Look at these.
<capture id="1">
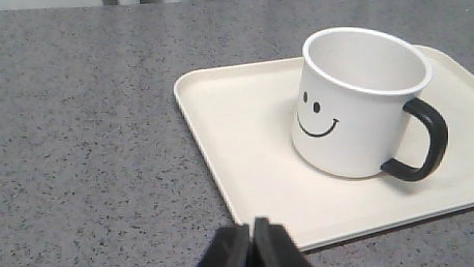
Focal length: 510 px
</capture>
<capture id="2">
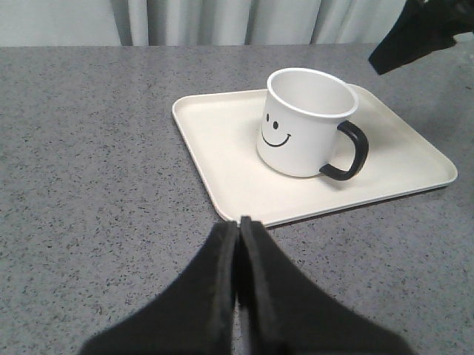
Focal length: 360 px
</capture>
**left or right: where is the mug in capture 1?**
right

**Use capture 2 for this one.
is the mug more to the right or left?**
right

